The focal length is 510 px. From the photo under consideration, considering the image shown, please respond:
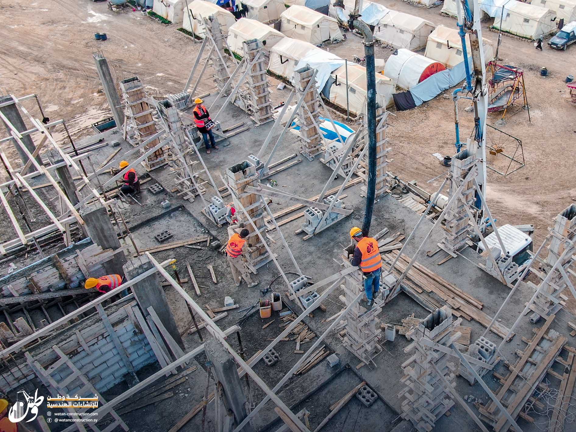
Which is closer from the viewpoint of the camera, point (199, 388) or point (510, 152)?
point (199, 388)

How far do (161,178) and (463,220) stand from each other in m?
12.6

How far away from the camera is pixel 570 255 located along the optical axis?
1314 cm

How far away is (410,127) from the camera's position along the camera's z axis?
28.2 m

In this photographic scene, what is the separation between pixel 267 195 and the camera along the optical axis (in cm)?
1592

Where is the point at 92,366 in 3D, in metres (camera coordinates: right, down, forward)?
(-5.20, 4.01, 13.46)

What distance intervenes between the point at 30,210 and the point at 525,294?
711 inches

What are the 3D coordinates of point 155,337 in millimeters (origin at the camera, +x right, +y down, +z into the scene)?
(-3645, 3334, 13921)

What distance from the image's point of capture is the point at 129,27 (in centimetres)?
4190

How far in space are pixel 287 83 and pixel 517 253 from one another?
2062 centimetres

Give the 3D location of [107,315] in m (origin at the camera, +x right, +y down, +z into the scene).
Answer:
(-4.70, 2.59, 13.15)

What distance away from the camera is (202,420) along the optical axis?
41.8 ft

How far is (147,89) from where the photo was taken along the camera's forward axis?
109 ft

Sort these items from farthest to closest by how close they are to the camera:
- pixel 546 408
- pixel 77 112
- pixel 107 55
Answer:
pixel 107 55 → pixel 77 112 → pixel 546 408

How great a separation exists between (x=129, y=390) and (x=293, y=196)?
7.82 metres

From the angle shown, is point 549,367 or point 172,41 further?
point 172,41

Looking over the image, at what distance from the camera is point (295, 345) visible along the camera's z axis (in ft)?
48.4

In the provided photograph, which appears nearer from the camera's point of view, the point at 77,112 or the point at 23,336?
the point at 23,336

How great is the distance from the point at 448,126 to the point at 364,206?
11501mm

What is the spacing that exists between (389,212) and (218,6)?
2814cm

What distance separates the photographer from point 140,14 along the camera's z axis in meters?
44.3

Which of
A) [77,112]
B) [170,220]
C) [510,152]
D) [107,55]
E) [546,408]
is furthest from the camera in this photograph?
[107,55]

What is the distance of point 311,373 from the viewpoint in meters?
13.9
